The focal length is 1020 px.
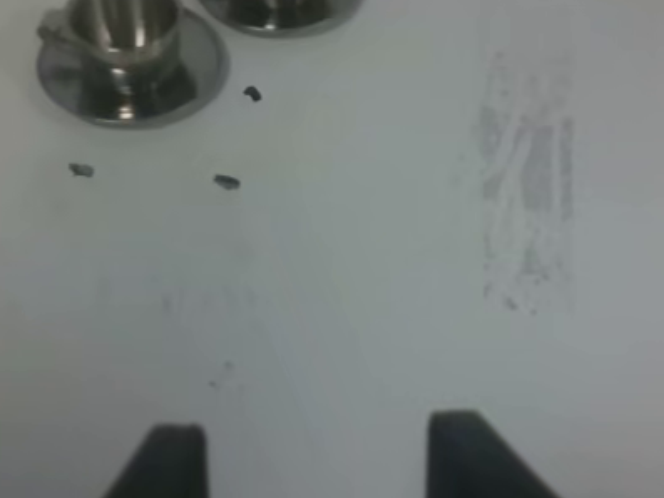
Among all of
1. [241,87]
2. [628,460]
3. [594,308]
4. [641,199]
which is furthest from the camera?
[241,87]

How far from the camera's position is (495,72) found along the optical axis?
53.5 cm

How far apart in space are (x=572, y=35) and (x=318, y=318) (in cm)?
23.3

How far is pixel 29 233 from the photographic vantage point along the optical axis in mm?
455

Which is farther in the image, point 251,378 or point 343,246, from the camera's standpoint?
point 343,246

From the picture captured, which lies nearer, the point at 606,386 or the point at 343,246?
the point at 606,386

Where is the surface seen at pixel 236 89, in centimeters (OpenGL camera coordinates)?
(-4.9, 8.2, -52.0)

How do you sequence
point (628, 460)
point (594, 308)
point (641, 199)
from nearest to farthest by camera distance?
point (628, 460)
point (594, 308)
point (641, 199)

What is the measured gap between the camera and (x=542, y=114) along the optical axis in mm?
517

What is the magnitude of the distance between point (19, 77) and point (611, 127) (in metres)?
0.301

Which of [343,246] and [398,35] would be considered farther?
[398,35]

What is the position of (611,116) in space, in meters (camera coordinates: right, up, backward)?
(0.139, 0.067, -0.518)

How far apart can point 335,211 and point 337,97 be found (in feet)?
0.252

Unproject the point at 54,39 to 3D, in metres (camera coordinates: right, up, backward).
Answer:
(-0.140, 0.106, -0.504)

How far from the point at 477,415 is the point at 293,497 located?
80 millimetres

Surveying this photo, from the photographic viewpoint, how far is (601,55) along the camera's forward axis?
1.794ft

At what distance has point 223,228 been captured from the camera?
46.2 cm

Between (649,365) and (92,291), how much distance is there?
0.766 ft

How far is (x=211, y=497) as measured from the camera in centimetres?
38.3

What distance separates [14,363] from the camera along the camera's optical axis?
413mm

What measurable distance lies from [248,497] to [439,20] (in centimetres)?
29.6

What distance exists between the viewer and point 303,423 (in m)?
0.402

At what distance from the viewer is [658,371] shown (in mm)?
425
